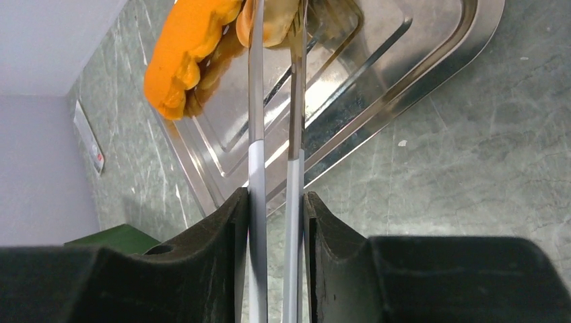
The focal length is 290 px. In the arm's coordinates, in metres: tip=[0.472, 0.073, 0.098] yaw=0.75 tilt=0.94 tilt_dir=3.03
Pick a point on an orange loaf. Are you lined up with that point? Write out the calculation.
Orange loaf: at (189, 38)
Where the gripper would land if it went straight down: (365, 166)
Gap right in the image: about -0.171 m
Gap up in the image: about 0.106 m
Image right, in the arm's axes = (cos(yaw), sin(yaw)) = (cos(0.75), sin(0.75)) = (0.732, 0.682)
Image up, in the arm's axes = (-sin(yaw), cos(yaw)) = (-0.682, 0.732)
Move = gap right * image right + gap up * image up = -0.171 * (0.732, 0.682) + 0.106 * (-0.682, 0.732) = (-0.197, -0.039) m
Goal = tip + move = (0.472, 0.073) + (-0.197, -0.039) = (0.275, 0.034) m
Length of the move = sqrt((-0.197)^2 + (-0.039)^2) = 0.201 m
Lined up (within 0.02 m)? 0.201 >= 0.02, so no
